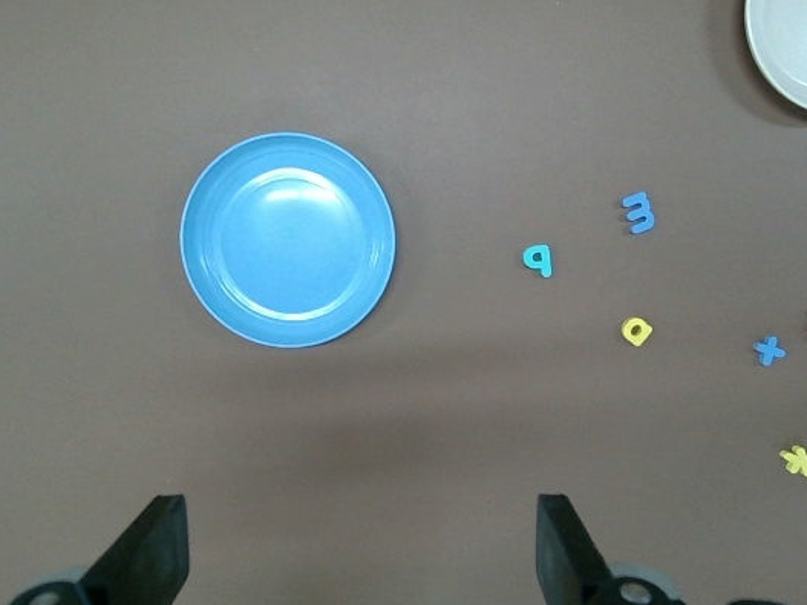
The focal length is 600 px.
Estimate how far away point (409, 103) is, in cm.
55.8
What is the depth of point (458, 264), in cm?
57.4
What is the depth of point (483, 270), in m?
0.57
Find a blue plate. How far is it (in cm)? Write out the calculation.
Location: (285, 235)
Opposite edges: (181, 240), (394, 240)
Span in pixels = 394 - 181 = 213 px
Actual span ≈ 19.5 cm
Distance = focal length · actual span / span in pixels = 600 · 19.5 / 213 = 54.9 cm
